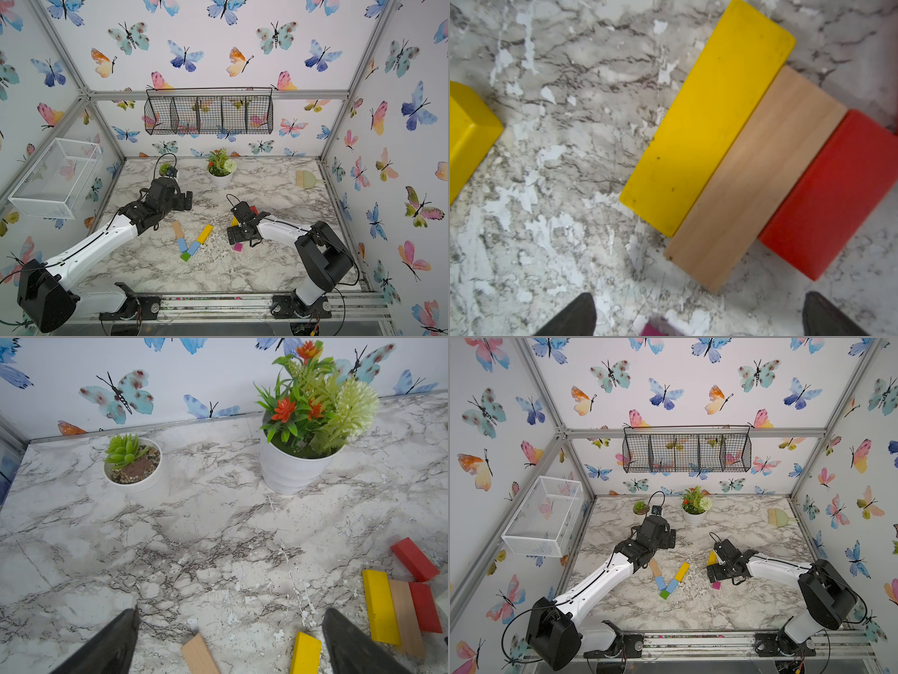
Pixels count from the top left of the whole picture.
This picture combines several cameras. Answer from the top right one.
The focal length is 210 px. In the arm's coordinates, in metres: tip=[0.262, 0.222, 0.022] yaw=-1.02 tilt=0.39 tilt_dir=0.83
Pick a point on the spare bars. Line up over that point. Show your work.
Spare bars: at (753, 180)
Spot straight below the gripper: (698, 285)
Gap right in the picture ≈ 0.024 m
Gap up in the picture ≈ 0.052 m
Picture right, in the arm's axes = (cos(yaw), sin(yaw)) = (cos(-1.02), sin(-1.02)) = (0.523, -0.852)
Picture up, in the arm's axes = (-sin(yaw), cos(yaw)) = (0.852, 0.523)
Move = gap right × picture right + gap up × picture up = 0.024 × (0.523, -0.852) + 0.052 × (0.852, 0.523) = (0.057, 0.007) m
Goal = tip + move = (0.262, 0.222) + (0.057, 0.007) = (0.319, 0.229) m
Distance to move = √(0.057² + 0.007²) = 0.057 m
Lined up before the move (within 0.02 m)? 0.057 ≥ 0.02, so no
